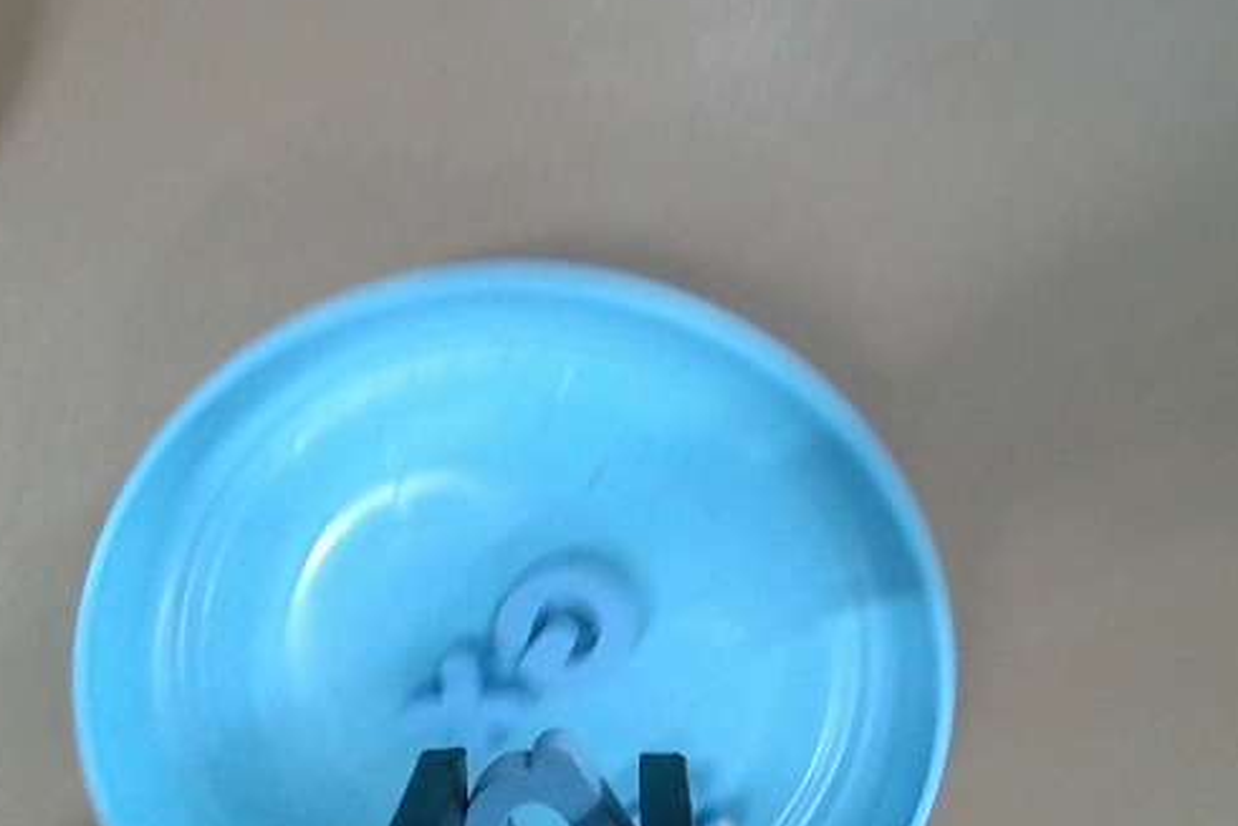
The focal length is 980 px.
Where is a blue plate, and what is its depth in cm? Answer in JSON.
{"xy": [453, 433], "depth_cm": 22.7}
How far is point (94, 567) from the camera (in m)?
0.21
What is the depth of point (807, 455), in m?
0.22
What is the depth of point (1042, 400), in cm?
23.9
